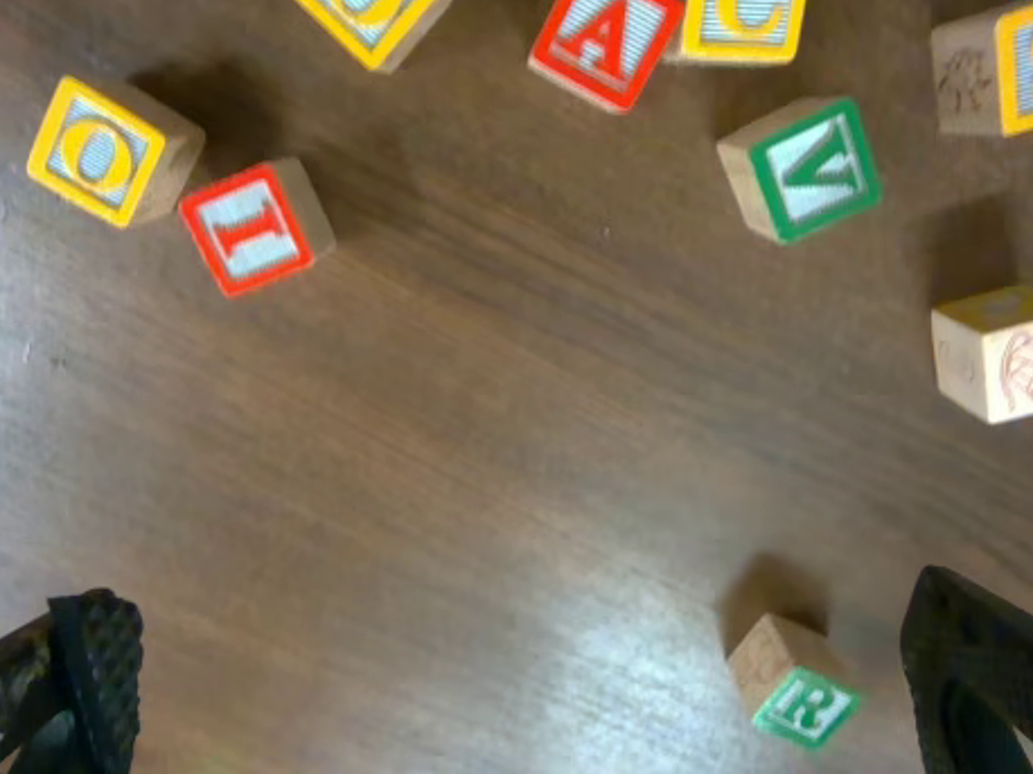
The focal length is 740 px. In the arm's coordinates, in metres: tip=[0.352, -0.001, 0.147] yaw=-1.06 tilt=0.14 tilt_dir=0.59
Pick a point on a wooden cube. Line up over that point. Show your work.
Wooden cube: at (1011, 335)
Going straight down, the gripper lands at: (503, 321)
Offset right in the image: about 0.149 m
Offset up in the image: about 0.006 m
Image right, in the arm's axes = (cos(yaw), sin(yaw)) = (cos(-1.06), sin(-1.06)) = (0.489, -0.872)
Image up, in the arm's axes = (-sin(yaw), cos(yaw)) = (0.872, 0.489)
Move = offset right * image right + offset up * image up = 0.149 * (0.489, -0.872) + 0.006 * (0.872, 0.489) = (0.078, -0.127) m
Target = tip + move = (0.352, -0.001) + (0.078, -0.127) = (0.430, -0.128) m
Length of the move = sqrt(0.078^2 + (-0.127)^2) = 0.149 m
Lined up already (within 0.02 m)? 0.149 >= 0.02, so no
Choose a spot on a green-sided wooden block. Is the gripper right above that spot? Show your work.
Green-sided wooden block: at (797, 156)
Going straight down, the gripper lands at: (503, 321)
Offset right in the image: about 0.079 m
Offset up in the image: about 0.055 m
Image right, in the arm's axes = (cos(yaw), sin(yaw)) = (cos(-1.06), sin(-1.06)) = (0.489, -0.872)
Image up, in the arm's axes = (-sin(yaw), cos(yaw)) = (0.872, 0.489)
Move = offset right * image right + offset up * image up = 0.079 * (0.489, -0.872) + 0.055 * (0.872, 0.489) = (0.087, -0.042) m
Target = tip + move = (0.352, -0.001) + (0.087, -0.042) = (0.439, -0.043) m
Length of the move = sqrt(0.087^2 + (-0.042)^2) = 0.097 m
Lined up (within 0.02 m)? 0.097 >= 0.02, so no
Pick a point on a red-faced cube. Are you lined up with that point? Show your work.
Red-faced cube: at (616, 14)
Going straight down, the gripper lands at: (503, 321)
Offset right in the image: about 0.028 m
Offset up in the image: about 0.090 m
Image right, in the arm's axes = (cos(yaw), sin(yaw)) = (cos(-1.06), sin(-1.06)) = (0.489, -0.872)
Image up, in the arm's axes = (-sin(yaw), cos(yaw)) = (0.872, 0.489)
Move = offset right * image right + offset up * image up = 0.028 * (0.489, -0.872) + 0.090 * (0.872, 0.489) = (0.092, 0.020) m
Target = tip + move = (0.352, -0.001) + (0.092, 0.020) = (0.444, 0.019) m
Length of the move = sqrt(0.092^2 + 0.020^2) = 0.094 m
Lined up (within 0.02 m)? 0.094 >= 0.02, so no
